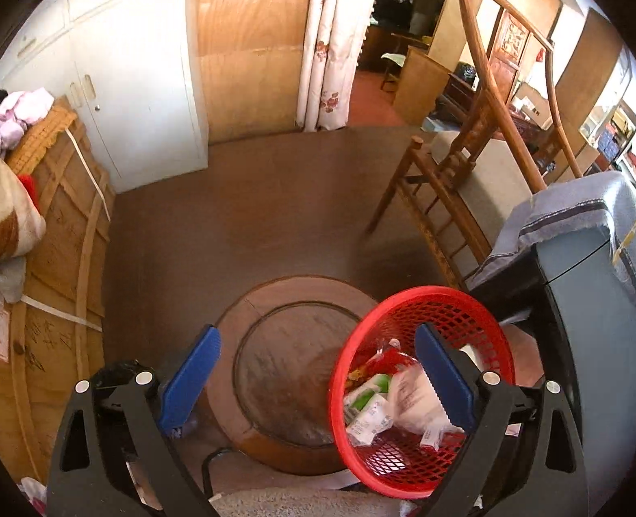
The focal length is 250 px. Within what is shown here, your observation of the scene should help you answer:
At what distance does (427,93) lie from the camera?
1.484 meters

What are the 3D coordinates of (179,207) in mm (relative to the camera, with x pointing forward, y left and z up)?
(900, 570, 210)

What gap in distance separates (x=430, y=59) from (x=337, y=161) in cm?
126.8

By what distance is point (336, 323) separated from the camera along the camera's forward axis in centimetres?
38.3

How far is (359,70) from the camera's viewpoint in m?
2.179

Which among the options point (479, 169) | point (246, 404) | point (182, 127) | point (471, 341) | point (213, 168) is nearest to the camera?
point (471, 341)

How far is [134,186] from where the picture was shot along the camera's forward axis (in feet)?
2.985

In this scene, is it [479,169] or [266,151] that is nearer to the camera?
[479,169]

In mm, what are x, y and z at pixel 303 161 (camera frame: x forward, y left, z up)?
(1139, 70, 462)

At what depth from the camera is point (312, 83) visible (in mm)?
1129

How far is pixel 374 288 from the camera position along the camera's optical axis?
2.822ft

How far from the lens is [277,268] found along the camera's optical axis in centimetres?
84.8

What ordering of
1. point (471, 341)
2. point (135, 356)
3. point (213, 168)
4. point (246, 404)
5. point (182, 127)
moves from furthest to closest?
point (213, 168) → point (182, 127) → point (135, 356) → point (246, 404) → point (471, 341)

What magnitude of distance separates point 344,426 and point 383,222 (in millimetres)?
934

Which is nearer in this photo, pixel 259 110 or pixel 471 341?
pixel 471 341

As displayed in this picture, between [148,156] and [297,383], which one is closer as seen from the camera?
[297,383]

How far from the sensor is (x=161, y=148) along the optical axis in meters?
0.823

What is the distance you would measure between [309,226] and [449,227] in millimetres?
523

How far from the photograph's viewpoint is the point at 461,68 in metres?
1.151

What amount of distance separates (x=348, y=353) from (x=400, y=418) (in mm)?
113

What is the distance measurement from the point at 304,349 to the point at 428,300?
20.0 centimetres

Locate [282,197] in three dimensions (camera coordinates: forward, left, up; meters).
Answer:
(1.004, 0.145, 0.250)

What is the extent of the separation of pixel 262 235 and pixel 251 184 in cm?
27.2
